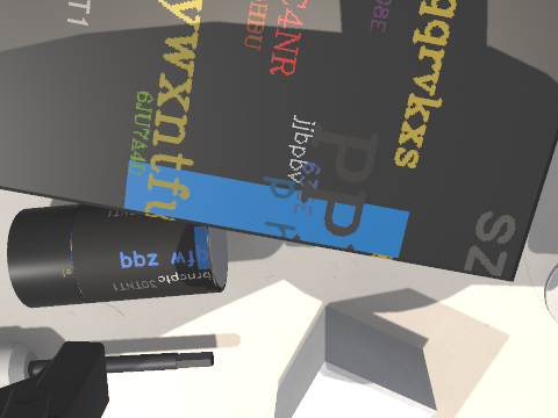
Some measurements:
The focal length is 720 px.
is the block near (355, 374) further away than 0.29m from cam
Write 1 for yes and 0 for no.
0
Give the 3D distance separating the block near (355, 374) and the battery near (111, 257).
I get 7cm.
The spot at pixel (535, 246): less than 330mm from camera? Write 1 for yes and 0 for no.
1
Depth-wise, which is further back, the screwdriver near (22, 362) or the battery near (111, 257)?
The screwdriver is farther.
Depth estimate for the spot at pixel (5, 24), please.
The spot at pixel (5, 24) sits about 9cm away.
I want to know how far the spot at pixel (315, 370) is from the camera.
The depth is 18cm.
